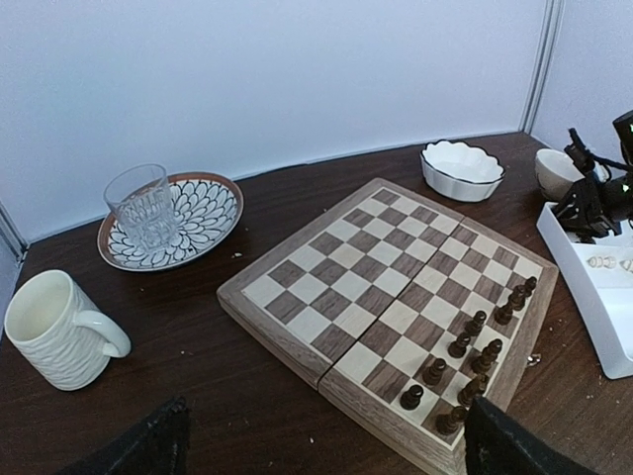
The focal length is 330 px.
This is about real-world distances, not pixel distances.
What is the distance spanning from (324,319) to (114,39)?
46.0 cm

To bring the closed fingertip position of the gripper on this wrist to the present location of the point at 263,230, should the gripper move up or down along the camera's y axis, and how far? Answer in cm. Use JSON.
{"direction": "up", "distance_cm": 7.6}

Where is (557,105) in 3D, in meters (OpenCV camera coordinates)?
(0.585, -0.359, 0.651)

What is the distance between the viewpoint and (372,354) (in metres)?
0.274

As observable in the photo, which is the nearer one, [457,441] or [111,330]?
[457,441]

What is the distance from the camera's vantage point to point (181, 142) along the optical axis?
1.568 feet

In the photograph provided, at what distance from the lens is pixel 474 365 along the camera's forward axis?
0.257 m

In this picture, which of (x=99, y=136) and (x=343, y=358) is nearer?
(x=343, y=358)

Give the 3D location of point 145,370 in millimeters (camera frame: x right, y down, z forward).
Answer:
(-178, 122, 281)

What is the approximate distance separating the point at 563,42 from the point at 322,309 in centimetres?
84.1

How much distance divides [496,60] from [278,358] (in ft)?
2.405

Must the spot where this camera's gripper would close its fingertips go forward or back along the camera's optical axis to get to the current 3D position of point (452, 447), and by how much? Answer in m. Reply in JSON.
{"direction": "forward", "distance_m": 0.117}

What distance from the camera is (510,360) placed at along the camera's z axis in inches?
10.32

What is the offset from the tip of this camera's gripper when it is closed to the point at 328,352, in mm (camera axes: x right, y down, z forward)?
(1, 37, 183)

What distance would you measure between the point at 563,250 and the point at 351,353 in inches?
12.46

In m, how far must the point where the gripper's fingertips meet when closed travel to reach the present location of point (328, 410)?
0.190

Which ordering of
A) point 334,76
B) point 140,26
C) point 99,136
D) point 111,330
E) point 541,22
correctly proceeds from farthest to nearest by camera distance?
point 541,22, point 334,76, point 99,136, point 140,26, point 111,330

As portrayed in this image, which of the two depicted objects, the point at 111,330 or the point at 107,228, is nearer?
the point at 111,330

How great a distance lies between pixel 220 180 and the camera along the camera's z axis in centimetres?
46.3

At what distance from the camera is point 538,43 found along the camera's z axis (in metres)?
0.598

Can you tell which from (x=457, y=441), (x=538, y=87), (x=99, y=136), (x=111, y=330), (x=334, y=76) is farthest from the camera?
(x=538, y=87)

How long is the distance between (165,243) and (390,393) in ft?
1.047

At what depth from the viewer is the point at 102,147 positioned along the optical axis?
423 mm

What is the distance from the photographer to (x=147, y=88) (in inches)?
15.82

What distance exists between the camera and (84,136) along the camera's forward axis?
39.7cm

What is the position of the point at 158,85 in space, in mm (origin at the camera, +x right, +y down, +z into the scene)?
(-245, -236, 407)

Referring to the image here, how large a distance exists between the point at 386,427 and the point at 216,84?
1.601 ft
